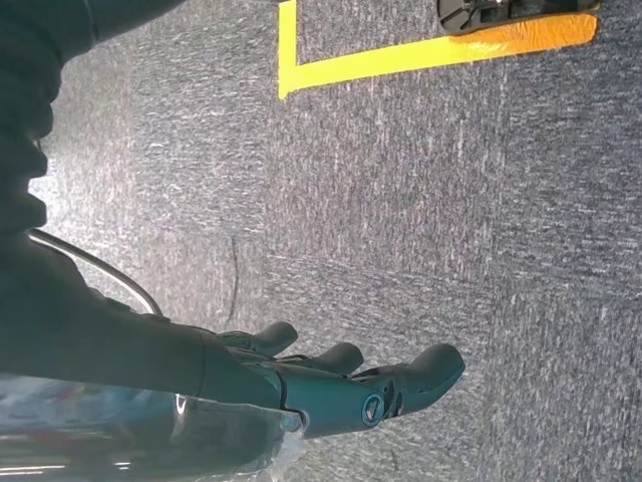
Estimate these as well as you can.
### distance from camera to the spot at (255, 23), in centimetres? Just the number.
83.5

### depth check: the spot at (304, 164) vs the spot at (532, 51), which is farther
spot at (304, 164)

### Which is the more faraway one, the spot at (193, 51) or the spot at (477, 435)?
spot at (193, 51)

### Find the distance between the spot at (439, 129) and the camera. Report lengths in centimetres. Just the number.
64.6

### Camera-to-spot at (589, 395) range, in centimetres? Just the number.
56.0

### The spot at (477, 435) from the spot at (532, 51), distance, in centimetres? Just the number.
56.7

### I want to know how far the spot at (193, 51) is from the spot at (589, 395). Report lengths in centimetres. Just the number.
97.3

